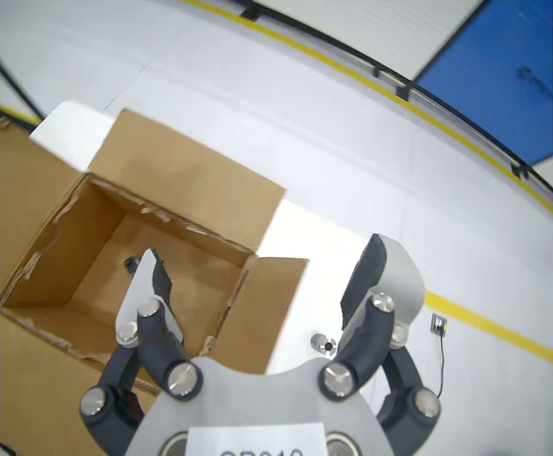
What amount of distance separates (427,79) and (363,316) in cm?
233.2

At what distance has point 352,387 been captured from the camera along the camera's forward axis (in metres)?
0.055

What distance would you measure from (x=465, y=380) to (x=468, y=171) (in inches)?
62.68

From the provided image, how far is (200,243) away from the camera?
16.79 inches

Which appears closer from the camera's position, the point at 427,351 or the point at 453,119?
the point at 427,351

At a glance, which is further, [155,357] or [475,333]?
[475,333]

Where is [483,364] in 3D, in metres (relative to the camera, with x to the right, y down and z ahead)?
(1.402, 0.892, 1.209)

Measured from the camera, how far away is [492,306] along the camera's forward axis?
1.326 m

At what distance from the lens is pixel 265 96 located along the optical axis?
144.7 cm

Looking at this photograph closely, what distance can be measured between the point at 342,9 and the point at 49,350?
7.573 feet

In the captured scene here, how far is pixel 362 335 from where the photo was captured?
0.225ft

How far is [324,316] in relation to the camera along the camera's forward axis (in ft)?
1.592

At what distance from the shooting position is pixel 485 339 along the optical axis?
1.260 metres

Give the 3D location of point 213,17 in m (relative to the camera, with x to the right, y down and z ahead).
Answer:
(-0.458, -1.736, 1.585)

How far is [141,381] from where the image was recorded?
274 millimetres

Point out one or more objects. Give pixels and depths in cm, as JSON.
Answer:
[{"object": "small silver socket", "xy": [323, 345], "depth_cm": 43.9}]

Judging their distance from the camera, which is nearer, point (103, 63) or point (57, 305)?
point (57, 305)

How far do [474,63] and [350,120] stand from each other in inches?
40.28
